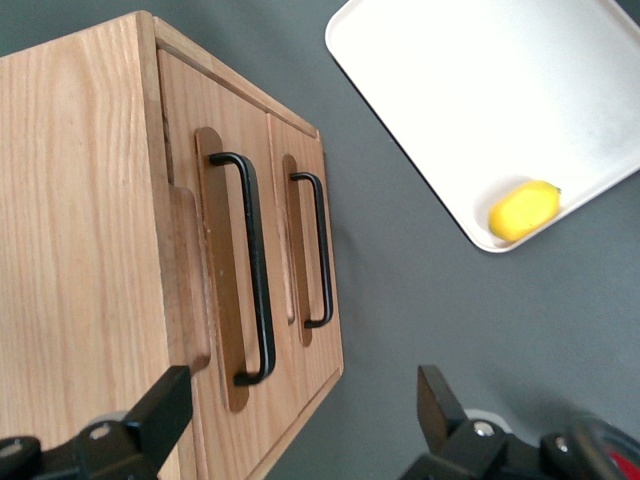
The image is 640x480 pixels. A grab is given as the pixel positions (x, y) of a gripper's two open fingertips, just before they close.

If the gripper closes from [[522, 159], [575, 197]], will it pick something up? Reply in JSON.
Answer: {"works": false, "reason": "slips"}

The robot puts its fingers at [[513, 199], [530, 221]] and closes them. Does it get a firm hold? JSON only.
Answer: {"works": false, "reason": "too_narrow"}

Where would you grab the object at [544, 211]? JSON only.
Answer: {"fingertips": [[502, 186], [542, 234]]}

